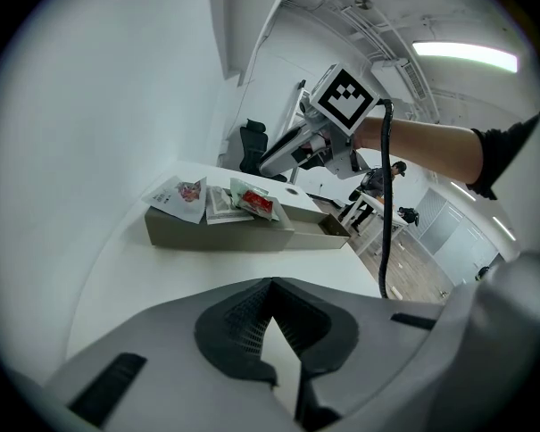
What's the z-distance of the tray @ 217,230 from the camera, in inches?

8.0 inches.

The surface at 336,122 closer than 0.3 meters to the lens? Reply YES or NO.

YES.

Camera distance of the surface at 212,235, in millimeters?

206 millimeters.

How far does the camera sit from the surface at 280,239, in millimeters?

259 millimeters.

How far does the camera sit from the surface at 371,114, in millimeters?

2029 millimeters.

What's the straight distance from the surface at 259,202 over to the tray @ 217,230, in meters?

0.093 meters.

